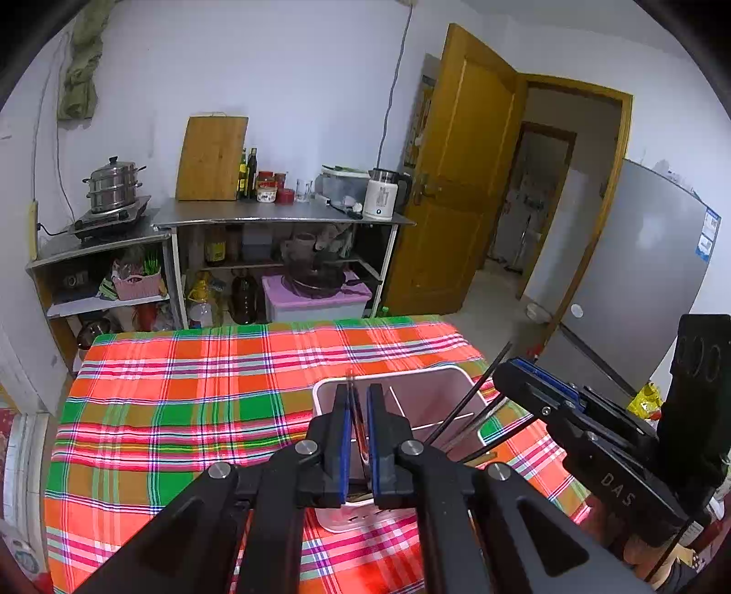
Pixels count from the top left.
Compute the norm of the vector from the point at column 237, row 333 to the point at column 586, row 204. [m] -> roughly 2.97 m
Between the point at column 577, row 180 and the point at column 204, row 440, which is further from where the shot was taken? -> the point at column 577, row 180
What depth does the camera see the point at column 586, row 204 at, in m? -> roughly 1.87 m
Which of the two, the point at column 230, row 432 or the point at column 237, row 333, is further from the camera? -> the point at column 237, row 333
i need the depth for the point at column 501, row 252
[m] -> roughly 3.46 m
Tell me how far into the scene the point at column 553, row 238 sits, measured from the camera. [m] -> roughly 2.30 m
